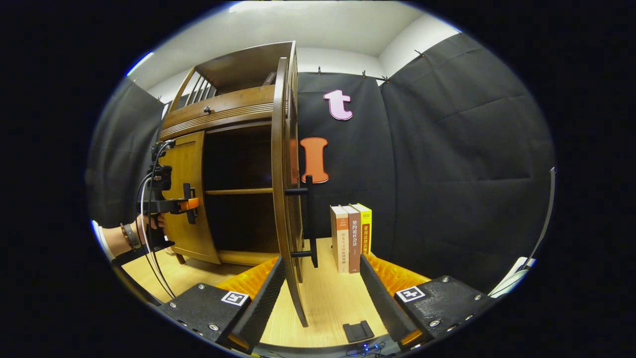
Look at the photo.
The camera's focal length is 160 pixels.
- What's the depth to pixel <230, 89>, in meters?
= 0.820
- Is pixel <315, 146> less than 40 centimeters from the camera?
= Nope.
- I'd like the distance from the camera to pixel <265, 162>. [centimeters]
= 77.4
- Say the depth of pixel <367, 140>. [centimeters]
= 102.2
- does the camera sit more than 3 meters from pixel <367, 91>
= Nope.
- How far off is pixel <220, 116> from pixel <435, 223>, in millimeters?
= 1179
